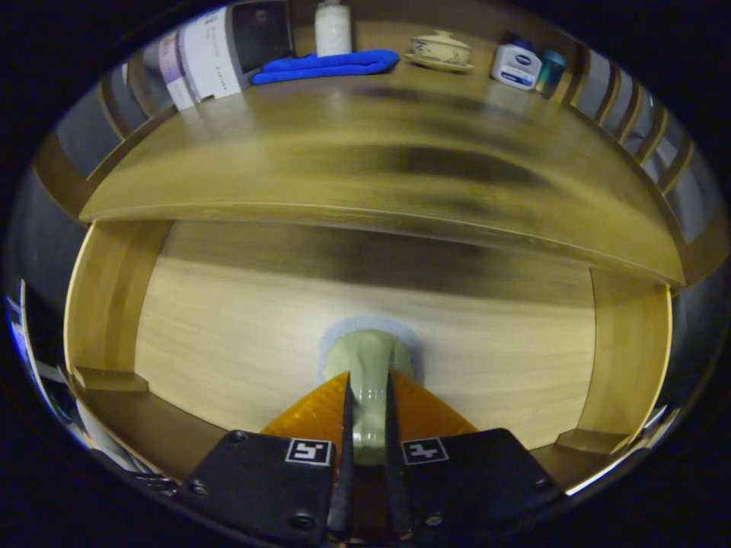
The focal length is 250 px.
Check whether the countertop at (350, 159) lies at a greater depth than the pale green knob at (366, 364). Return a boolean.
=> false
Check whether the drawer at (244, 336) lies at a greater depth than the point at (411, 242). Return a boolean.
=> false
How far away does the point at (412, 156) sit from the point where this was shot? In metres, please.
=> ~0.091 m
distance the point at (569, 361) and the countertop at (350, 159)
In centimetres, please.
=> ~27.1 cm
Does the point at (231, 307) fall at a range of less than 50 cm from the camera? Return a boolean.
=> true
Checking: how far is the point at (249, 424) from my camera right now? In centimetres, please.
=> ~14.8 cm
